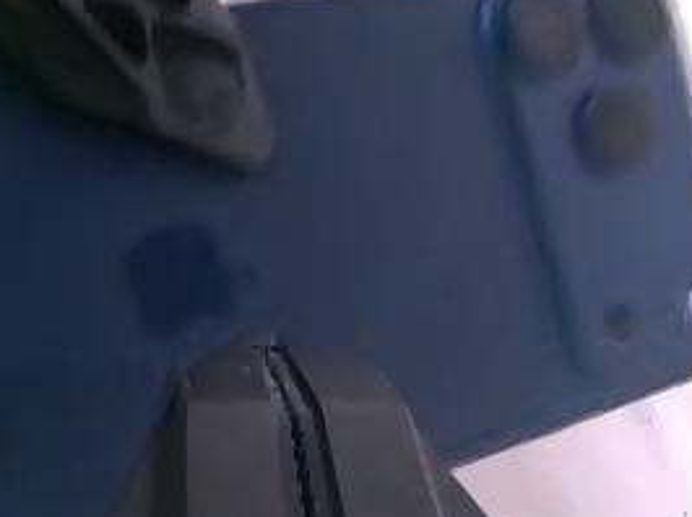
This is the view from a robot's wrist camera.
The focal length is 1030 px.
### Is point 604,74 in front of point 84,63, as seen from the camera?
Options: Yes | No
No

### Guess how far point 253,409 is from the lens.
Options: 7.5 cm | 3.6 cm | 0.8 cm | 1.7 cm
7.5 cm

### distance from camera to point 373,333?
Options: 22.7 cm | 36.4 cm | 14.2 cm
14.2 cm

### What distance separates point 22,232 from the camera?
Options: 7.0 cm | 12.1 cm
12.1 cm

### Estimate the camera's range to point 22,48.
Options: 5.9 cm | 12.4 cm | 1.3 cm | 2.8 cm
12.4 cm

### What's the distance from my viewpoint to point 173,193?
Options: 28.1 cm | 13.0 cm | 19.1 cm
13.0 cm

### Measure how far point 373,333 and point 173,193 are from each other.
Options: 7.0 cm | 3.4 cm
3.4 cm

